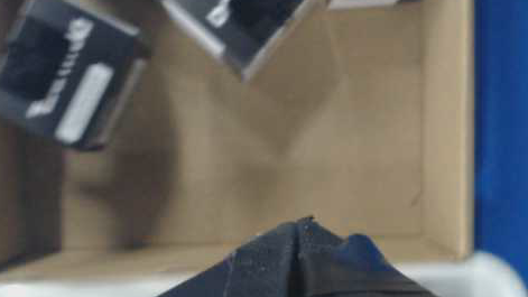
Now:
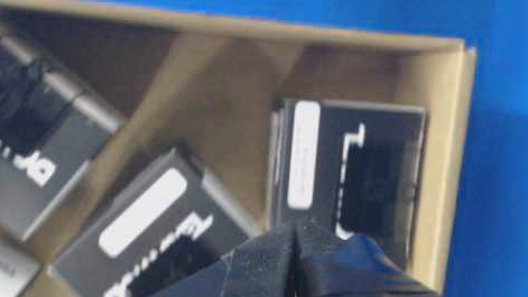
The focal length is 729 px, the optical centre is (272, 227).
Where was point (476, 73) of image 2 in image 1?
out of view
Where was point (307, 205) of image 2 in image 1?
out of view
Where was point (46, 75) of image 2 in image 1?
out of view
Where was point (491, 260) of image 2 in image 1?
[514, 8]
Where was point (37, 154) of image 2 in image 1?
out of view
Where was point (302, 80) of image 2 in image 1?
out of view
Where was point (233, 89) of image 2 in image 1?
out of view
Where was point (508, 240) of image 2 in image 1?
out of view
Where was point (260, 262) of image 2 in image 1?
on the gripper
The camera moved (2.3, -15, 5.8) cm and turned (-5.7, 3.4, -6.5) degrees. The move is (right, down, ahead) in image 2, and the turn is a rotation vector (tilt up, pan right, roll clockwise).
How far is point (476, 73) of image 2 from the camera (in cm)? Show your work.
Match in image 1: out of view, so can't triangulate
Depth ≈ 29.3 cm
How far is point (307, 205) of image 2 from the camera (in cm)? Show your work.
Match in image 1: out of view, so can't triangulate
Depth ≈ 24.9 cm
